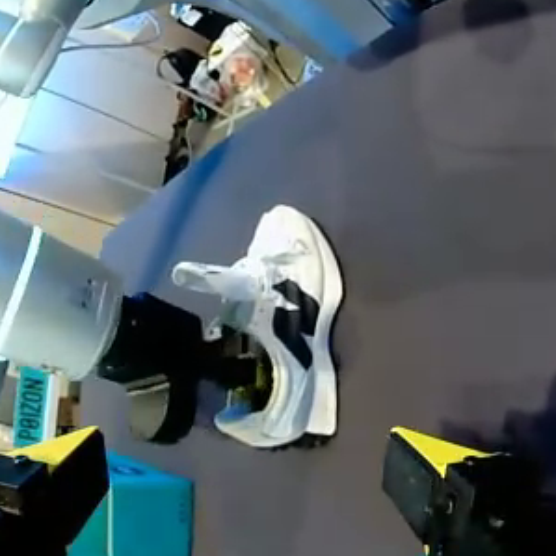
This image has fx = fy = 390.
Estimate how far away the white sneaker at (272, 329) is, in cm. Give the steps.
Real size ≈ 20.8 cm
Edge pixels: (248, 248), (303, 433)
Size in pixels = √((303 − 248)² + (433 − 248)²) = 193 px
Distance from the camera = focal length × real size / size in pixels = 390 × 20.8 / 193 = 42.0 cm
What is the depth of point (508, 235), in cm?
30.1
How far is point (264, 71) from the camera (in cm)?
222.1
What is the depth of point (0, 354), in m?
0.228
